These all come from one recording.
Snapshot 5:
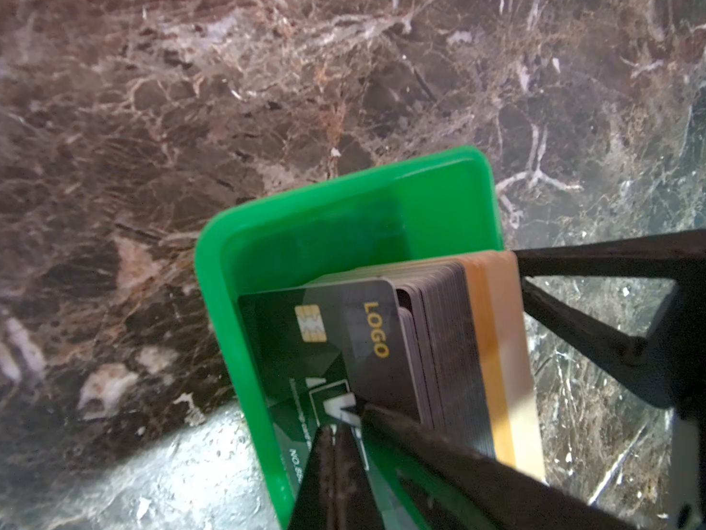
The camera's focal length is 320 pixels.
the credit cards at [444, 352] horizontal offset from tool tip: right: 1.3 inches
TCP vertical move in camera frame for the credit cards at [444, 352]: up
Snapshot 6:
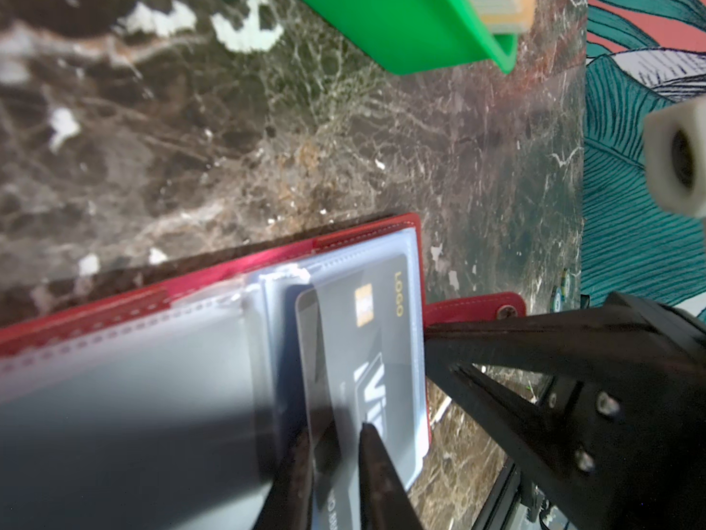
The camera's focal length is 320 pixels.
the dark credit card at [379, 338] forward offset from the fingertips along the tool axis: 1.0 inches
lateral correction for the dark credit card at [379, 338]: right
